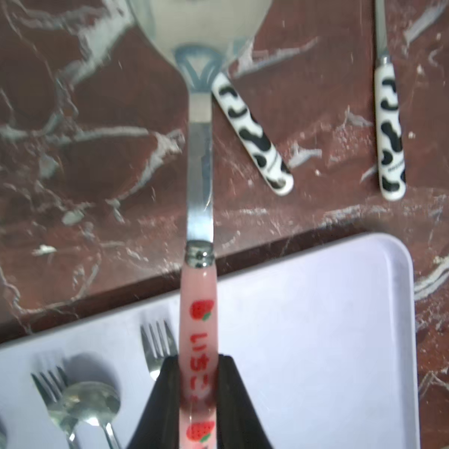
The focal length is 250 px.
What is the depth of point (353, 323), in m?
0.20
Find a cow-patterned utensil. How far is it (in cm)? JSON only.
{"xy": [388, 130], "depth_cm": 16.7}
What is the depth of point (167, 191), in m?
0.17
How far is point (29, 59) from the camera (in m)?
0.14
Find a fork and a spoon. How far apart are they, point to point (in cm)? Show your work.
Fork: pixel (51, 385), depth: about 17.6 cm
Spoon: pixel (91, 399), depth: about 16.3 cm
Gap across the image: about 3.3 cm
Depth gap = 17.6 - 16.3 = 1.3 cm
Total distance = sqrt(gap across the image^2 + depth gap^2) = sqrt(3.3^2 + 1.3^2) = 3.5 cm
